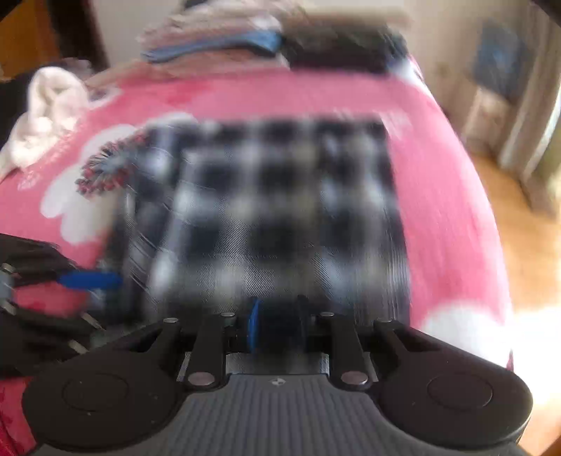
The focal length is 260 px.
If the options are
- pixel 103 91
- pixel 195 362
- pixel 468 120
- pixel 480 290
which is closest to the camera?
pixel 195 362

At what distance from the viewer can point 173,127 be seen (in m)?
0.261

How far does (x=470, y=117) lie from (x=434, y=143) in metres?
1.163

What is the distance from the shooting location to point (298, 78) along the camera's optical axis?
14.98 inches

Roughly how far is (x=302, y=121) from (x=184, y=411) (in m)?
0.266

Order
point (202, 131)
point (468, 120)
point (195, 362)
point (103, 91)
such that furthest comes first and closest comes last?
point (468, 120) → point (103, 91) → point (202, 131) → point (195, 362)

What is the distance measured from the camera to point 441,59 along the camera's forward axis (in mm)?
884

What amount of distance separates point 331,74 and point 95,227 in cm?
42.4

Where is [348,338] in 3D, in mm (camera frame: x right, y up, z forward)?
(21, -31, 78)

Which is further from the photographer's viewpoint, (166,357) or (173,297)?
(173,297)

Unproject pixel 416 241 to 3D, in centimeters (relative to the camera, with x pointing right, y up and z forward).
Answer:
(9.9, 0.0, 17.3)

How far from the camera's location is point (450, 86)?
0.987 metres

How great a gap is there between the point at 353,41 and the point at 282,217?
14.66 inches

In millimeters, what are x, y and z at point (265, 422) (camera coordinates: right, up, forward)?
(-3, -36, 43)

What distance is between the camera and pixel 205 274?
0.165 meters

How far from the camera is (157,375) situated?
0.054 m

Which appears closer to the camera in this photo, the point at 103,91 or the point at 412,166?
the point at 412,166

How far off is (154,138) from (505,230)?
111.6 centimetres

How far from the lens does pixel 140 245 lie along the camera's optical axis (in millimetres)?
181

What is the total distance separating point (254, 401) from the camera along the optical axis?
5.0cm

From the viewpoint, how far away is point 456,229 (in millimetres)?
176

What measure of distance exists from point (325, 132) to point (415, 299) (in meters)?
0.174
